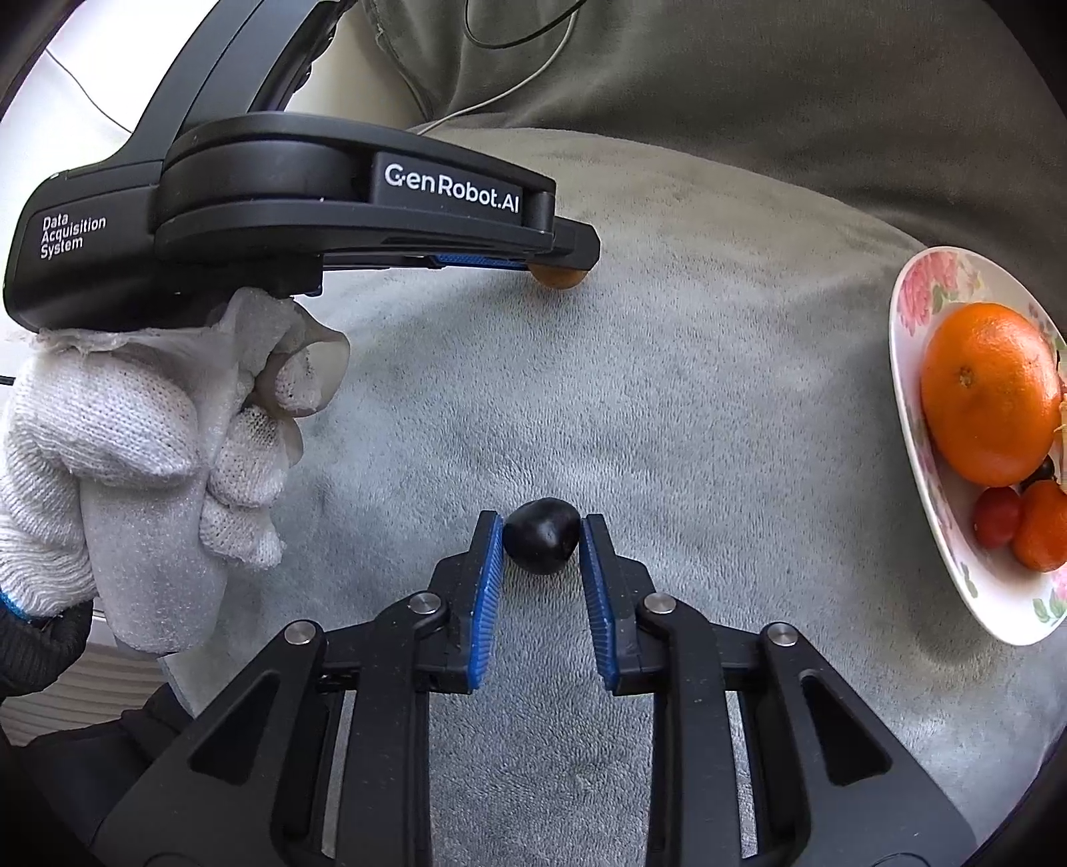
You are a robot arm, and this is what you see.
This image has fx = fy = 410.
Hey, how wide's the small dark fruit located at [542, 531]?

0.8 inches

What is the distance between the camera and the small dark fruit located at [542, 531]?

4.5 inches

